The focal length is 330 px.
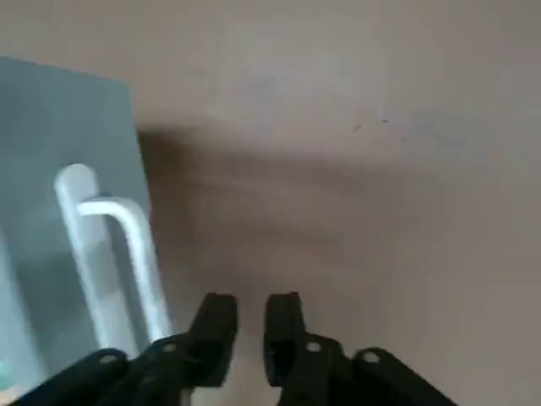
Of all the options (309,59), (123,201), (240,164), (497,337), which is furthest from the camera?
(497,337)

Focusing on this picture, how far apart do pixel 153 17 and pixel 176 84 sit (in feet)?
0.26

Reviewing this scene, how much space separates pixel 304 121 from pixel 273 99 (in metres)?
0.05

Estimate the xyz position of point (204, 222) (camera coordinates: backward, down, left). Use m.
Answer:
(-0.449, 0.021, 0.093)

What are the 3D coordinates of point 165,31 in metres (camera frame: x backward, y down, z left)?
(-0.387, -0.208, 0.128)

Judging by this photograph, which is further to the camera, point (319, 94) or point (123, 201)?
point (319, 94)

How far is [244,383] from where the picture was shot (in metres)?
0.52

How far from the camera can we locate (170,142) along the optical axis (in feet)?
1.39

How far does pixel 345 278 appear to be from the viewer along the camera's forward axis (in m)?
0.46

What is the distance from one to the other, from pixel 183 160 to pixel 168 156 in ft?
0.06

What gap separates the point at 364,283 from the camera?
46.0 cm

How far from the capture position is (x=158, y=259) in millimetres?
470

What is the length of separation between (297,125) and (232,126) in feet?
0.27

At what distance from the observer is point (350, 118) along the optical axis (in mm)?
401

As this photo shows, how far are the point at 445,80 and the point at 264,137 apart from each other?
0.740ft

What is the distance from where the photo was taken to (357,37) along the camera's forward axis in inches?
14.79

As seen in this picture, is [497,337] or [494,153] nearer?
[494,153]

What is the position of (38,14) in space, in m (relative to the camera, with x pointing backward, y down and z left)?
(-0.390, -0.230, 0.282)

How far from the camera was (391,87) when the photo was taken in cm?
38.8

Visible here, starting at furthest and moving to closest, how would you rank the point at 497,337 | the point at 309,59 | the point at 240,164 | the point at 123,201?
the point at 497,337 → the point at 240,164 → the point at 309,59 → the point at 123,201

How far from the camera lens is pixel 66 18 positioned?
1.277 feet

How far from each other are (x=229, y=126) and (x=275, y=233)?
15.3cm

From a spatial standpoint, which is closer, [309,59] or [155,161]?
[309,59]
